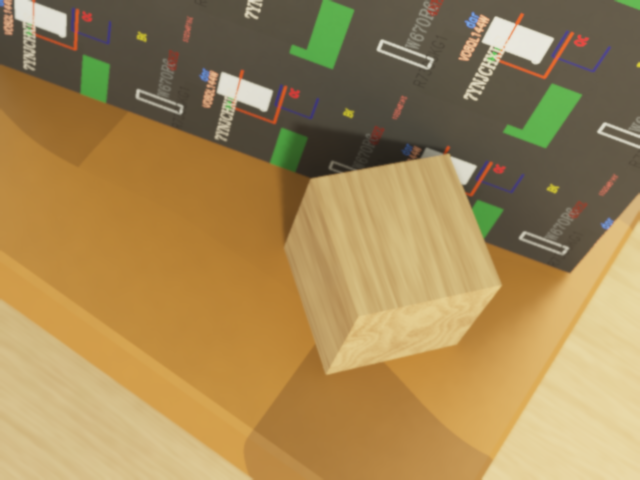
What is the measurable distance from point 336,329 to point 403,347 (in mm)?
25

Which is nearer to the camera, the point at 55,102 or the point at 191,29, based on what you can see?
the point at 191,29

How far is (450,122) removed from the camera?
13.41 inches

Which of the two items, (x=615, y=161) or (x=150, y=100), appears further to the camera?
(x=150, y=100)

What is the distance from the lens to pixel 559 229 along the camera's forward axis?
0.368 meters

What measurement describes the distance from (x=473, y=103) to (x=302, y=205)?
0.178ft

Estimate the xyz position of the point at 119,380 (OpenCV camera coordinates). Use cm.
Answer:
(-5.8, 4.1, 37.0)

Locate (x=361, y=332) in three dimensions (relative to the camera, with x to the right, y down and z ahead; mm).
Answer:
(11, 24, 333)

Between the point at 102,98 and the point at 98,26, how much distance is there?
3.4cm

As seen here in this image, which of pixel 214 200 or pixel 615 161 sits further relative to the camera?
pixel 214 200

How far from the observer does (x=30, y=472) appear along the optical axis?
100.3 cm

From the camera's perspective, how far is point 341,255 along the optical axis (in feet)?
1.077

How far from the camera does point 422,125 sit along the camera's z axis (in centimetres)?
34.5

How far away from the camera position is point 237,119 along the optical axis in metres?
0.368

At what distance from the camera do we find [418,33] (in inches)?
12.37

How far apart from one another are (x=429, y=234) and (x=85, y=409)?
74.5 centimetres

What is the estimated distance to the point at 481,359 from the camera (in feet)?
1.208

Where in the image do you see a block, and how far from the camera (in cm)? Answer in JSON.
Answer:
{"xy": [389, 262], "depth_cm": 33.0}
